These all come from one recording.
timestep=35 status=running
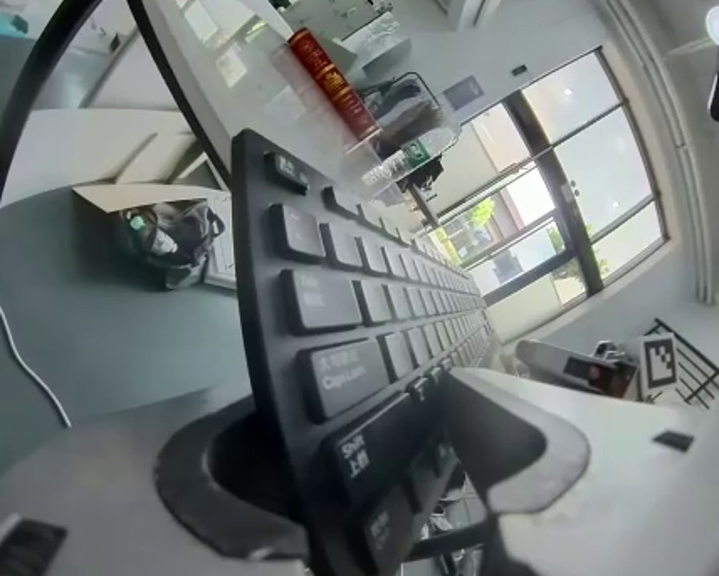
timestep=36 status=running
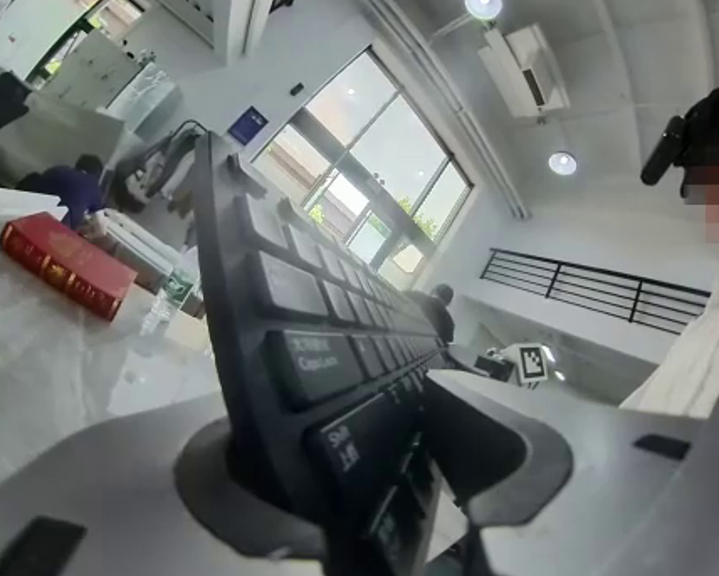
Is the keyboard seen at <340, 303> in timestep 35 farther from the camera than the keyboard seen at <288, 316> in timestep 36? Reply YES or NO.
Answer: YES
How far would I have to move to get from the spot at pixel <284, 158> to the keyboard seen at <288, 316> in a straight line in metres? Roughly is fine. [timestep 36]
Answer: 3.2 m
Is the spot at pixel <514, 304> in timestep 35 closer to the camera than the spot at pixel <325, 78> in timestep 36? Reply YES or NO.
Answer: NO
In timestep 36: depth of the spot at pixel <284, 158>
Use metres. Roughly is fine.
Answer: 2.7 m
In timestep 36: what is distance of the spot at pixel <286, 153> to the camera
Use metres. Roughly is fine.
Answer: 2.7 m
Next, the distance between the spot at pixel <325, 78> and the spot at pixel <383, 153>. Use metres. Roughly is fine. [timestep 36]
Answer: 1.3 m
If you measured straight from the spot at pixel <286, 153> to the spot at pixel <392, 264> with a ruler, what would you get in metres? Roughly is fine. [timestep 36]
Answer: 2.1 m
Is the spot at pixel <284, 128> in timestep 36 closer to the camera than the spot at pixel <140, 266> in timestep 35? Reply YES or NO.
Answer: NO
